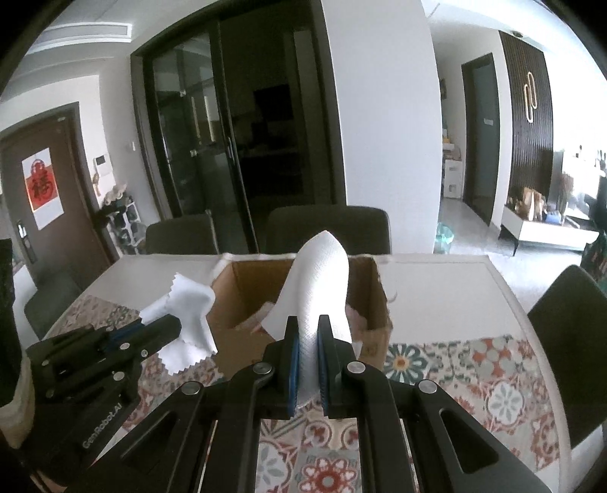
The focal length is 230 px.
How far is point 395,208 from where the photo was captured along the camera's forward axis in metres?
1.348

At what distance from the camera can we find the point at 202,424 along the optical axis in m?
0.058

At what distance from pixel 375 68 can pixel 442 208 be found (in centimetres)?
231.5

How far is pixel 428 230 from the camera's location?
54.29 inches

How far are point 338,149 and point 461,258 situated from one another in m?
0.957

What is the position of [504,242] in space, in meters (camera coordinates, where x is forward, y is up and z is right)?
(1.843, 0.194, 2.114)

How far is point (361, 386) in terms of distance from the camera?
71mm

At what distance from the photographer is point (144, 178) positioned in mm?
1557

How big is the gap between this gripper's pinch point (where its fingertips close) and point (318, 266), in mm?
34

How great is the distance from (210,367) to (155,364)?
0.137m

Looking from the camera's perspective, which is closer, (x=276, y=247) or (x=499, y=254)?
(x=276, y=247)

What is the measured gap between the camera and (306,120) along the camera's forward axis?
1.311m

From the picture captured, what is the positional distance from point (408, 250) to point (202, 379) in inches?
57.63

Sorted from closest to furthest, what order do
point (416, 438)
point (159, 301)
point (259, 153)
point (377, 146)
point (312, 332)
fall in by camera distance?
point (416, 438)
point (312, 332)
point (159, 301)
point (377, 146)
point (259, 153)

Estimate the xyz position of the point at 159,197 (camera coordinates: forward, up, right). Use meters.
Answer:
(1.662, 0.547, -1.262)

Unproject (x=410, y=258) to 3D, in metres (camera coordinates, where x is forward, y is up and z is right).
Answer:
(0.581, 0.008, 0.275)

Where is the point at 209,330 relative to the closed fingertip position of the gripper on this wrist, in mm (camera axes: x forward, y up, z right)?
(23, -14, -71)

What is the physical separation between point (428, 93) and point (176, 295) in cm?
144.7

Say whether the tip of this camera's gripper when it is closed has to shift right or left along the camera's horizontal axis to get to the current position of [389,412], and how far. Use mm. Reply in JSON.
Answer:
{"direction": "right", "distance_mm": 23}

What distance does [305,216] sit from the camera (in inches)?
26.51

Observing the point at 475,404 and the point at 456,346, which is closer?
the point at 475,404

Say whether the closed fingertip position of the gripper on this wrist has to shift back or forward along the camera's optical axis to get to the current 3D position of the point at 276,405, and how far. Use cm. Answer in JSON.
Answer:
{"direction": "back", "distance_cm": 6.2}

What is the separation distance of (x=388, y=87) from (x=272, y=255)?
1.112 meters

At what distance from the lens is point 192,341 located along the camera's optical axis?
14.7 cm

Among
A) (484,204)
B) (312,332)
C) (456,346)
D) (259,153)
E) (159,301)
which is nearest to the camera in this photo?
(312,332)

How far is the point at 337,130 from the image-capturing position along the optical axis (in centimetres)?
116.0

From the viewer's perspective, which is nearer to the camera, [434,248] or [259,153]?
[259,153]
